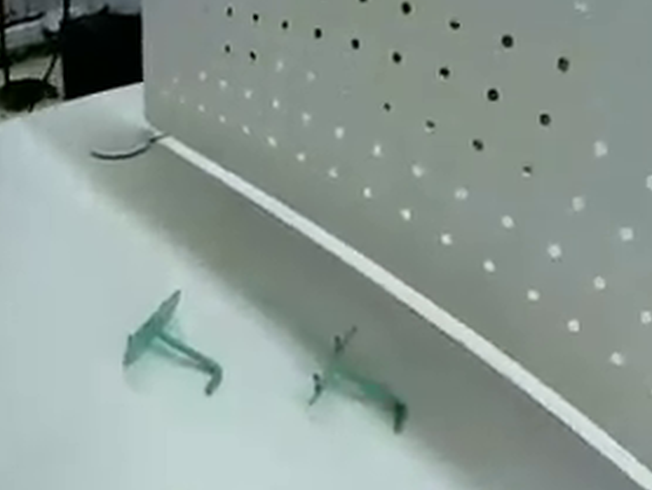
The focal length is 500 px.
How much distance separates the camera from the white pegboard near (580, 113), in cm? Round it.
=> About 18 centimeters.
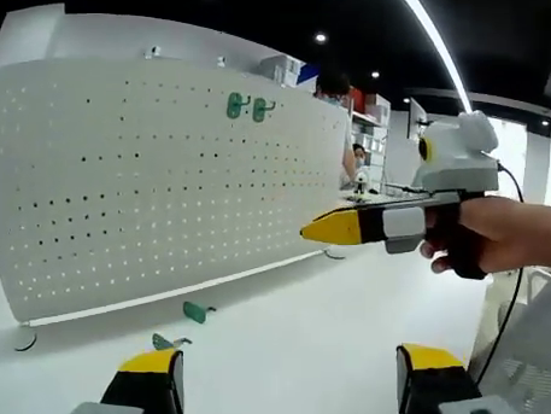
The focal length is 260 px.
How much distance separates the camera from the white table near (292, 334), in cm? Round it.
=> About 32 centimeters.
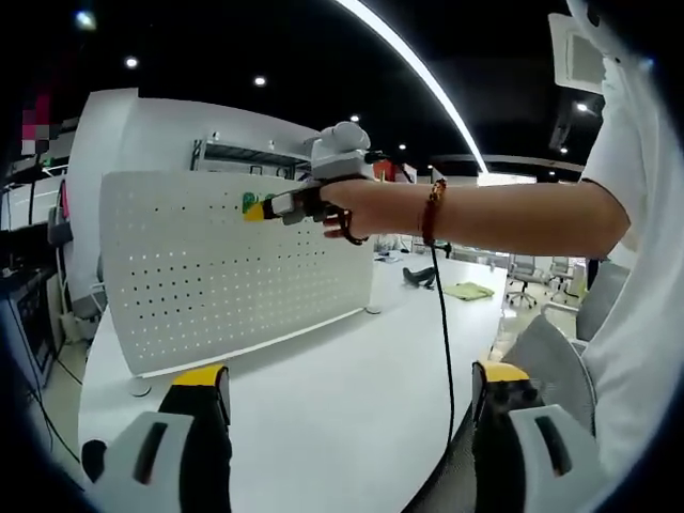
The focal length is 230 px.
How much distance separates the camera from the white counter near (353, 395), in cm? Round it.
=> About 34 centimeters.
